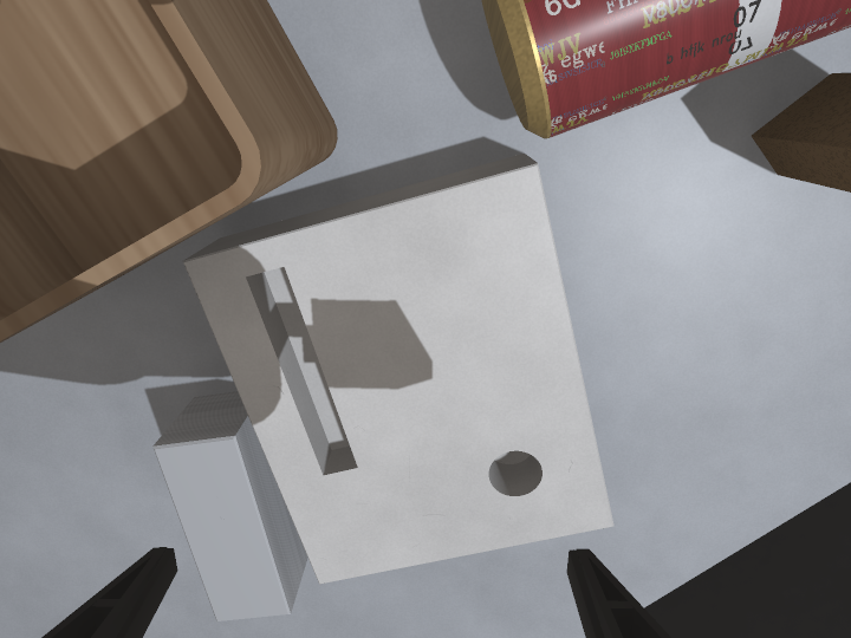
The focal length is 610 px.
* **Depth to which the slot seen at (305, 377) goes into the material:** 1.6 centimetres
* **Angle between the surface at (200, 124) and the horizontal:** 0 deg
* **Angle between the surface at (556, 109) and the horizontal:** 45 deg
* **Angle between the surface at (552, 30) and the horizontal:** 2 deg
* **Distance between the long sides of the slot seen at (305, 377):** 1.2 centimetres
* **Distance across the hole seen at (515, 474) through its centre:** 1.8 centimetres
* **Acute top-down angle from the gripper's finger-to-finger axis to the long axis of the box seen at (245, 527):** 80 deg
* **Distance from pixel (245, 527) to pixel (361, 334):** 8.2 centimetres
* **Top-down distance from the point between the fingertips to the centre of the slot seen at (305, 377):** 3.0 centimetres
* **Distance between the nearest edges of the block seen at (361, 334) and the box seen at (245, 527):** 0.5 centimetres
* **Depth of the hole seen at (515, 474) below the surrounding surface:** 1.9 centimetres
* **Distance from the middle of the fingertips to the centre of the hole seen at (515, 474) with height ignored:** 4.9 centimetres
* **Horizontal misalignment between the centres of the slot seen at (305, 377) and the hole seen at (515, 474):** 7.6 centimetres
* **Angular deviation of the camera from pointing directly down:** 20 deg
